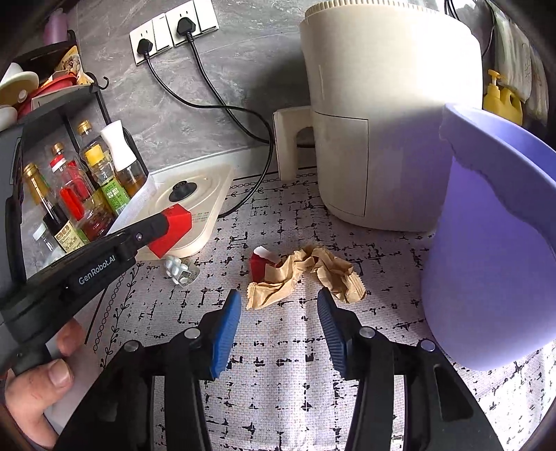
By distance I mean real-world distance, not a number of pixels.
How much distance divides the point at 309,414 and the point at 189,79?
1.629ft

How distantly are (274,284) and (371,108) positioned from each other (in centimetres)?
17.8

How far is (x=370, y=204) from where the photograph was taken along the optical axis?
0.689 feet

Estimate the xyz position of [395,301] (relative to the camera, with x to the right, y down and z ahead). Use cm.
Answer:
(11.3, 6.0, 17.5)

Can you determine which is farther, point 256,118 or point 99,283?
point 256,118

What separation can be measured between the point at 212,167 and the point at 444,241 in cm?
40.6

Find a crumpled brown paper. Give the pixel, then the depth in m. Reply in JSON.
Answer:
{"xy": [331, 272], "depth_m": 0.194}

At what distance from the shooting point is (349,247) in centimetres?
23.5

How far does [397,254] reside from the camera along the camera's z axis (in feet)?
0.70

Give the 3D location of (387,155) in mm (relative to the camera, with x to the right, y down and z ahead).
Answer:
(101, -75, 166)

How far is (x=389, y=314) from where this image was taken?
16.8cm

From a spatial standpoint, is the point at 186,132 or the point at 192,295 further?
the point at 186,132

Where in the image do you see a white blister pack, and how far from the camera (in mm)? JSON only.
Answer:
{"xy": [181, 271], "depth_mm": 223}

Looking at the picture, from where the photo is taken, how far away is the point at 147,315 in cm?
21.2

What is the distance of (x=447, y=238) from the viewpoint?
0.367ft

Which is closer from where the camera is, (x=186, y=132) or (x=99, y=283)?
(x=99, y=283)

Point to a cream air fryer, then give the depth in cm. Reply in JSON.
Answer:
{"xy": [375, 115], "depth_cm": 14.6}

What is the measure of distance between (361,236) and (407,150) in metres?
0.12

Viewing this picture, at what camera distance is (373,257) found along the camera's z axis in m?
0.22

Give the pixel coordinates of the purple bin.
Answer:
[493,250]

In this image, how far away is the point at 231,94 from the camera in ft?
1.04
